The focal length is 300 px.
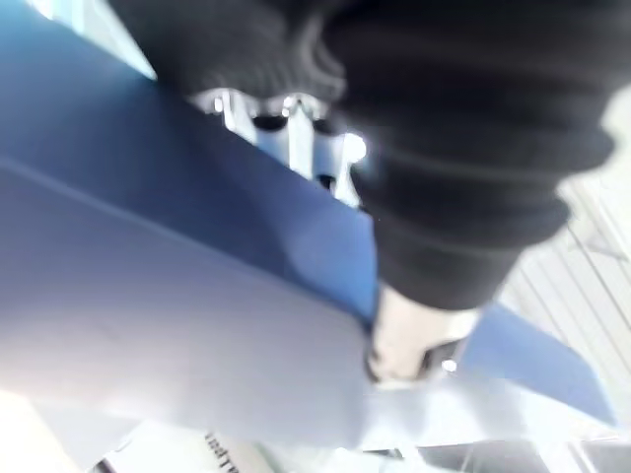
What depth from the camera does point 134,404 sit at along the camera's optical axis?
0.15 metres

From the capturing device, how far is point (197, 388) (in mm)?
139

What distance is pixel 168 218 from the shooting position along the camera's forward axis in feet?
0.24

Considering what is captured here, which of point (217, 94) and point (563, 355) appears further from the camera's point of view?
point (563, 355)

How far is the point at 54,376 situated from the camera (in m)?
0.12

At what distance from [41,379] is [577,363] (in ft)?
1.09

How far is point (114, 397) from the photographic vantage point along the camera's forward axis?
5.53 inches

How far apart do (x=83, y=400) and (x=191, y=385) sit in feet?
0.18

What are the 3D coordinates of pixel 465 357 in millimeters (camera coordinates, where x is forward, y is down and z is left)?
(137, 53, -66)

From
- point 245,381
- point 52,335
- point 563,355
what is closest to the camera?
point 52,335

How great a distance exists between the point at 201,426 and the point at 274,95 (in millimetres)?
192

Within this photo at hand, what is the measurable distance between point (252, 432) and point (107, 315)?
0.468 feet

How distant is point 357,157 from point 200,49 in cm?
4.0

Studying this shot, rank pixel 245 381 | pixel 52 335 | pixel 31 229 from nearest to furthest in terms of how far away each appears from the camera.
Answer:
pixel 31 229
pixel 52 335
pixel 245 381

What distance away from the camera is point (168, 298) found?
0.09 metres

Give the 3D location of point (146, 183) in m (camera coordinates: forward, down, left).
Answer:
(0.073, -0.014, 0.043)

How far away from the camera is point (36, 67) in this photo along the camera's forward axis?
69 millimetres

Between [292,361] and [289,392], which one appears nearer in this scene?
[292,361]

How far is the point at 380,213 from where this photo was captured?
0.203 ft

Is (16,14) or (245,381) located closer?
(16,14)

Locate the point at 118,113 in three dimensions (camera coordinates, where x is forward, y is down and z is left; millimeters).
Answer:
(75, -32, 51)

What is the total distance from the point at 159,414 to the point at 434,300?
0.539ft

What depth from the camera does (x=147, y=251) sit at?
75mm
